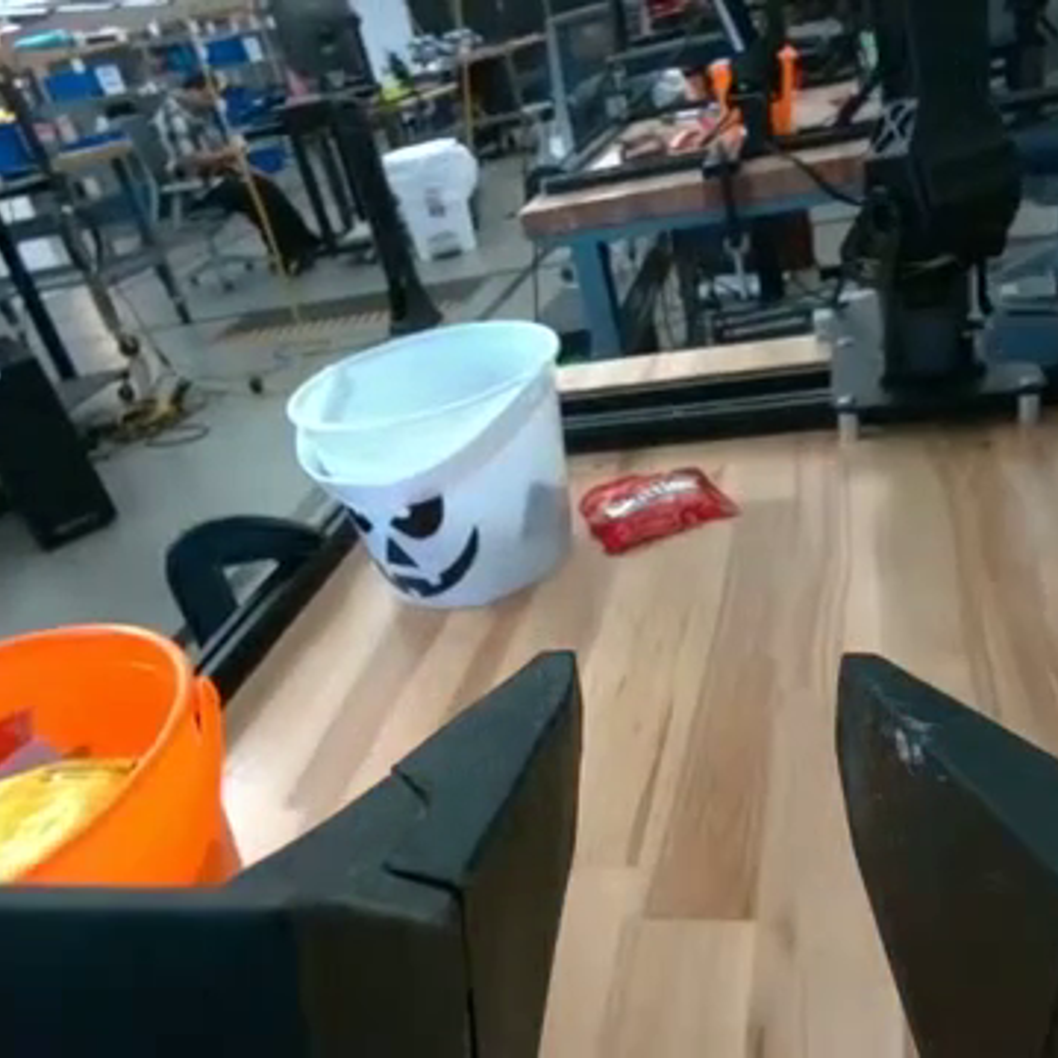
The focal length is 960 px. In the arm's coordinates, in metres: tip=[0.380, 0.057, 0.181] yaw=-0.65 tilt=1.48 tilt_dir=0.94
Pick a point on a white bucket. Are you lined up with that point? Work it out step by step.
White bucket: at (427, 415)
Going straight down, the gripper lands: below the picture
Error right in the picture ≈ -0.119 m
Error up in the picture ≈ 0.340 m
Picture right, in the arm's axes = (cos(yaw), sin(yaw)) = (cos(-0.65), sin(-0.65)) = (0.796, -0.605)
Picture up, in the arm's axes = (-sin(yaw), cos(yaw)) = (0.605, 0.796)
Move = error right · picture right + error up · picture up = -0.119 · (0.796, -0.605) + 0.340 · (0.605, 0.796) = (0.111, 0.343) m
Target = tip + move = (0.380, 0.057) + (0.111, 0.343) = (0.491, 0.400) m
Distance to move = √(0.111² + 0.343²) = 0.361 m
Lined up (within 0.02 m)? 0.361 ≥ 0.02, so no
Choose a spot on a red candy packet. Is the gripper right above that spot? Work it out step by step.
Red candy packet: at (642, 509)
Going straight down, the gripper lands: below the picture
Error right in the picture ≈ -0.037 m
Error up in the picture ≈ 0.417 m
Picture right, in the arm's axes = (cos(yaw), sin(yaw)) = (cos(-0.65), sin(-0.65)) = (0.796, -0.605)
Picture up, in the arm's axes = (-sin(yaw), cos(yaw)) = (0.605, 0.796)
Move = error right · picture right + error up · picture up = -0.037 · (0.796, -0.605) + 0.417 · (0.605, 0.796) = (0.223, 0.354) m
Target = tip + move = (0.380, 0.057) + (0.223, 0.354) = (0.603, 0.411) m
Distance to move = √(0.223² + 0.354²) = 0.418 m
Lined up (within 0.02 m)? 0.418 ≥ 0.02, so no
